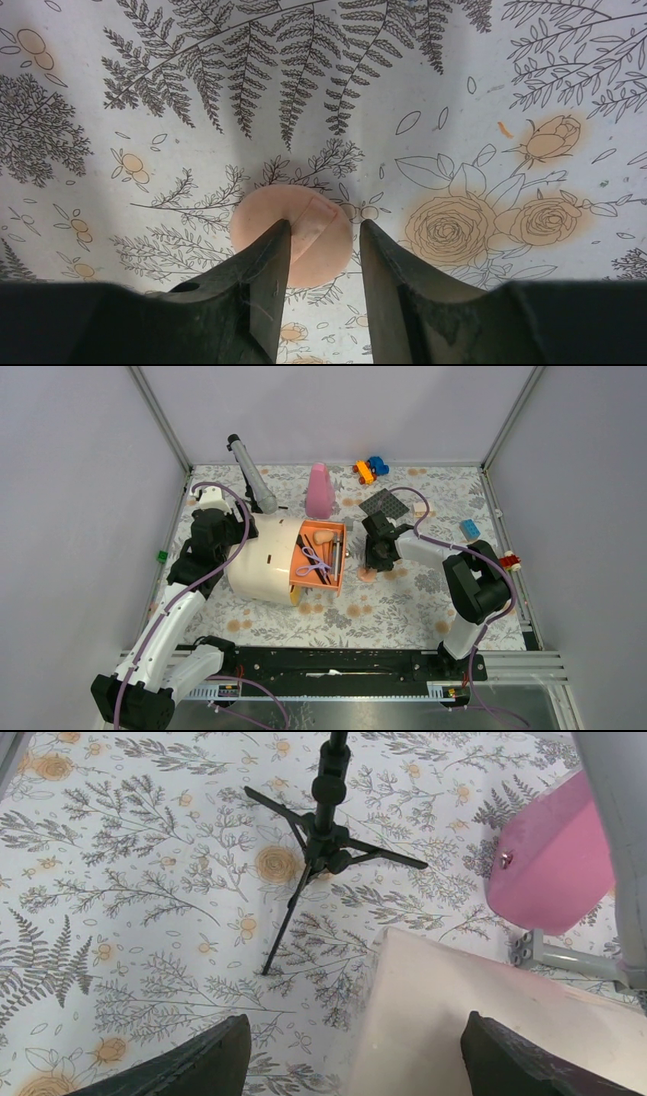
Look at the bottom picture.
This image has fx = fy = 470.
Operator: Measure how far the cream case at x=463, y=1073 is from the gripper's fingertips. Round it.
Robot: 4 centimetres
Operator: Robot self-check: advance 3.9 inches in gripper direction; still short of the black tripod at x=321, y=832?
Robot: Yes
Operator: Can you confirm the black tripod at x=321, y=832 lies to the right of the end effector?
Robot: No
